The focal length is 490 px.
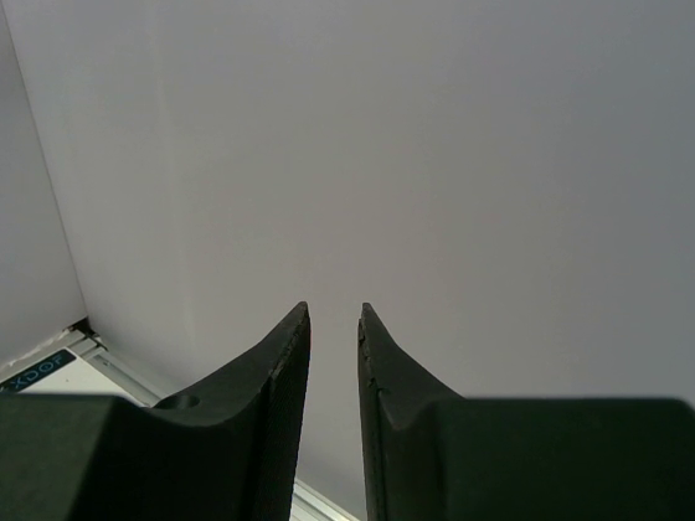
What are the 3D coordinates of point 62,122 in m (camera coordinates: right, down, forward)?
(-0.322, -0.156, 0.547)

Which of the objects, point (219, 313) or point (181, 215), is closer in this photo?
point (181, 215)

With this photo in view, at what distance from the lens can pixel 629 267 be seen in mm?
266

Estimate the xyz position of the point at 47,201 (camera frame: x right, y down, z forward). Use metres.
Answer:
(-0.390, -0.077, 0.631)

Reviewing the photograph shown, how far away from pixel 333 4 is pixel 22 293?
22.86 inches

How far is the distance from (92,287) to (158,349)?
141mm

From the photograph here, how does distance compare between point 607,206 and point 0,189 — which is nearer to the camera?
point 607,206

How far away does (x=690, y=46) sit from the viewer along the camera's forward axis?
0.697 feet

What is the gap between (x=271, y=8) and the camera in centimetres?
32.9

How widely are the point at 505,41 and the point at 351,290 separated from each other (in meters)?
0.215

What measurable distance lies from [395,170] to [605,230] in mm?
133

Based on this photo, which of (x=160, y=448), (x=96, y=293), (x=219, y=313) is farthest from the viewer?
(x=96, y=293)

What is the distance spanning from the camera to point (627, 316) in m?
0.278

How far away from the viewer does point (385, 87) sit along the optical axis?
0.305 meters

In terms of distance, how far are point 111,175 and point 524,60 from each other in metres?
0.451

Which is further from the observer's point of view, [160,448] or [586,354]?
[586,354]

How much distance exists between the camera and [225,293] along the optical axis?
49.9 centimetres

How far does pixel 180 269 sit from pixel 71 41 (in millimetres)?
249

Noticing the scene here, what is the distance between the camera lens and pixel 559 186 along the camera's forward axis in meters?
0.270

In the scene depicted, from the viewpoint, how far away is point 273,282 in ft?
1.475

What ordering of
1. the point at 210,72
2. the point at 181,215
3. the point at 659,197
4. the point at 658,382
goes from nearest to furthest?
the point at 659,197, the point at 658,382, the point at 210,72, the point at 181,215

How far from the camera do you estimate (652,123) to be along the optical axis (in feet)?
0.762

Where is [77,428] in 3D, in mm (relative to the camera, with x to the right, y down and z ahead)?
(-18, 11, 33)
